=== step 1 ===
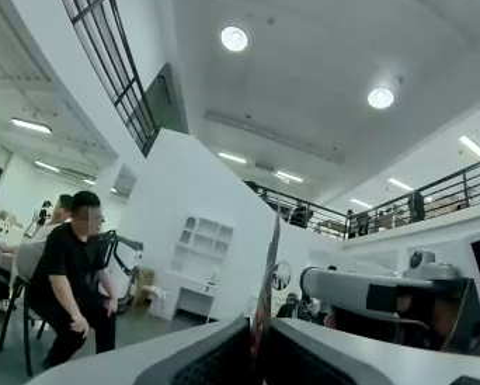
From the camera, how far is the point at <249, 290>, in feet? That's 14.6 feet.
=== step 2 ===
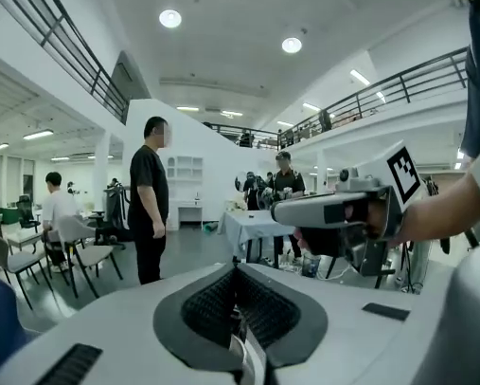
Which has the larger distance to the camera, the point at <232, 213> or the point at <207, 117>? The more distant is the point at <207, 117>.
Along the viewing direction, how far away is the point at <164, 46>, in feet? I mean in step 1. I'd say 15.3 feet.
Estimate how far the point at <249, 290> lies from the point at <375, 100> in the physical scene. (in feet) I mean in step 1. Looks like 17.2 feet.
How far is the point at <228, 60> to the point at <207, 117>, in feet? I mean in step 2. About 15.5 feet, straight-line.
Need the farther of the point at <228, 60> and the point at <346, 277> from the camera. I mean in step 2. The point at <228, 60> is deeper.
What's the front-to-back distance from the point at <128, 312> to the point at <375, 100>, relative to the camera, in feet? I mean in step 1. Just about 3.7 feet.
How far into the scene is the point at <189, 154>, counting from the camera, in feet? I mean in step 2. Its depth is about 13.9 feet.
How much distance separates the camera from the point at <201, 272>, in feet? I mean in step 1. Looks like 13.9 feet.
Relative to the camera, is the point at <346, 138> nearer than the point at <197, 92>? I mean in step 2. yes
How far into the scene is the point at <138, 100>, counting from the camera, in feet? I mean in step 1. Roughly 14.1 feet from the viewpoint.
